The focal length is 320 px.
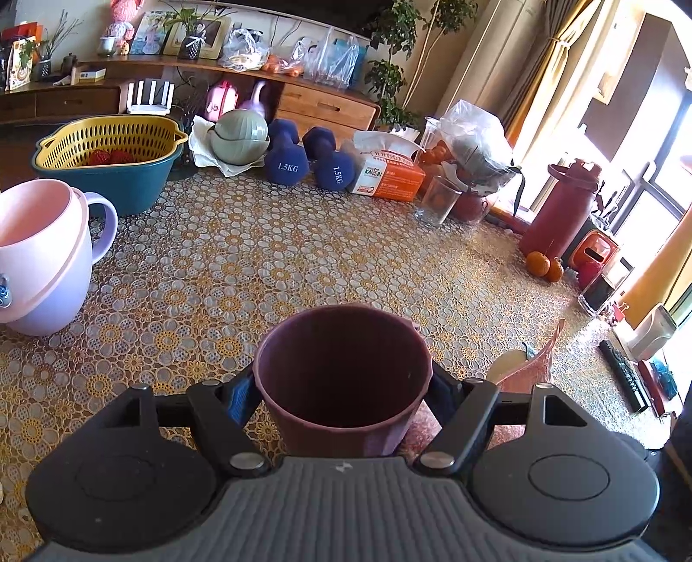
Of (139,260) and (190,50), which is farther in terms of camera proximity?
(190,50)

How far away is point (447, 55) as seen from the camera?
1.461 metres

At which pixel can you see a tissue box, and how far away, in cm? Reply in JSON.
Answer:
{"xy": [389, 173], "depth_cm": 50.7}

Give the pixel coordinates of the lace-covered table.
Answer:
(303, 260)

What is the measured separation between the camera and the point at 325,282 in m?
0.337

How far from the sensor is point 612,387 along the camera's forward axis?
15.54 inches

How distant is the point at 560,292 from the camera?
574mm

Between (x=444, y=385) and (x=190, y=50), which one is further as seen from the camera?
(x=190, y=50)

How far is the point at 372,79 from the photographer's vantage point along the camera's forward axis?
1580mm

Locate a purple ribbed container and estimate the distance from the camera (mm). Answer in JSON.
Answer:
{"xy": [342, 381], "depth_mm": 167}

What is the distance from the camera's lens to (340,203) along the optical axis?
18.93 inches

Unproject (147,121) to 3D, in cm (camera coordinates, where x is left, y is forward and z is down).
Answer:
(26.0, 33.2, -22.3)

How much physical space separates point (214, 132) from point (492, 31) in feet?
5.772

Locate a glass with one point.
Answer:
(437, 201)

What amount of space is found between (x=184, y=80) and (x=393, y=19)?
3.907 feet

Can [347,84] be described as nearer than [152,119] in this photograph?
No

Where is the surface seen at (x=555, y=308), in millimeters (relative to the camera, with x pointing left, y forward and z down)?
(-398, 508, 38)

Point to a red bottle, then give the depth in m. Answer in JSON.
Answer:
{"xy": [562, 208], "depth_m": 0.543}

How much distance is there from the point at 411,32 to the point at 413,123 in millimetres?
563

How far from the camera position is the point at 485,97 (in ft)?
4.742

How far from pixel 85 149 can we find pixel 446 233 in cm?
58.5

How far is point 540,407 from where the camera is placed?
0.238 feet
